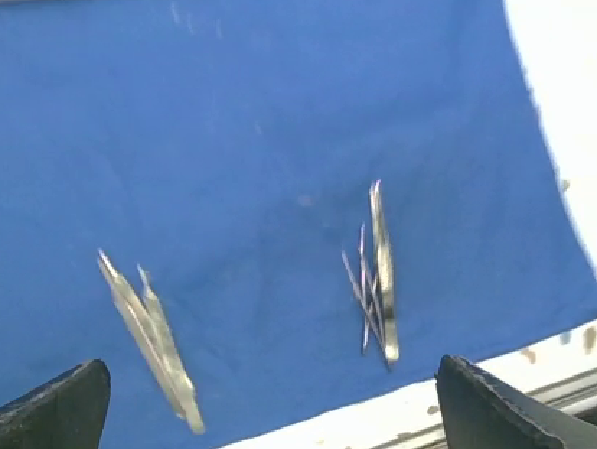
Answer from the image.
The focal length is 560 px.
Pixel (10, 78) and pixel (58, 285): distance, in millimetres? 152 millimetres
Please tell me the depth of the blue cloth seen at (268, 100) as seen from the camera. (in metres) 0.454 metres
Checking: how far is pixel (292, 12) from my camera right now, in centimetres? 47.6 centimetres
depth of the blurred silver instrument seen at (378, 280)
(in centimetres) 44.5 centimetres
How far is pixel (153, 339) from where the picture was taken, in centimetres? 39.3 centimetres
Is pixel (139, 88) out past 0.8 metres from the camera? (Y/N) N
